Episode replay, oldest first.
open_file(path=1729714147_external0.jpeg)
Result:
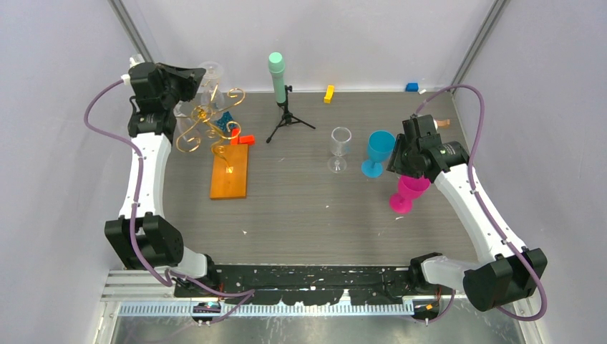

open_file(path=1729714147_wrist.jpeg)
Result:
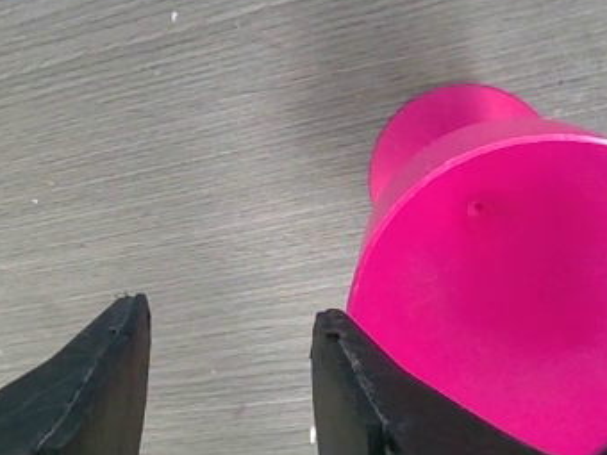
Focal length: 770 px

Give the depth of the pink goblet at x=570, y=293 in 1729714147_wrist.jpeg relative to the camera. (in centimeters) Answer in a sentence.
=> The distance from the camera to the pink goblet at x=570, y=293 in 1729714147_wrist.jpeg is 17.2 cm.
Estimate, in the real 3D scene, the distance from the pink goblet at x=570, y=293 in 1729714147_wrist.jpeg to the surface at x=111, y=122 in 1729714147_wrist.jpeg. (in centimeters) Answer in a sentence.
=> A straight line from the pink goblet at x=570, y=293 in 1729714147_wrist.jpeg to the surface at x=111, y=122 in 1729714147_wrist.jpeg would be 21.5 cm long.
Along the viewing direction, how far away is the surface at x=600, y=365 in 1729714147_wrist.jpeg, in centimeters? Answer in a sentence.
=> The distance from the camera to the surface at x=600, y=365 in 1729714147_wrist.jpeg is 17.2 cm.
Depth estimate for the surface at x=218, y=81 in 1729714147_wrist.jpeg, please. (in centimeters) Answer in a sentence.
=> From where the picture was taken, the surface at x=218, y=81 in 1729714147_wrist.jpeg is about 31.6 cm away.
